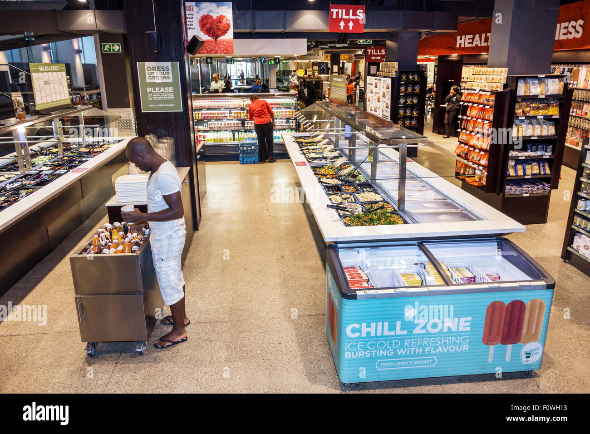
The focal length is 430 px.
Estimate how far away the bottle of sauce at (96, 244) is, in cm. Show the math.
Edge pixels: (97, 234), (95, 253)
True span ~ 15.7 cm
Apparent span = sqrt((97 - 95)**2 + (253 - 234)**2) = 19 px
Depth = focal length * true span / apparent span = 430 * 15.7 / 19 = 355.3 cm
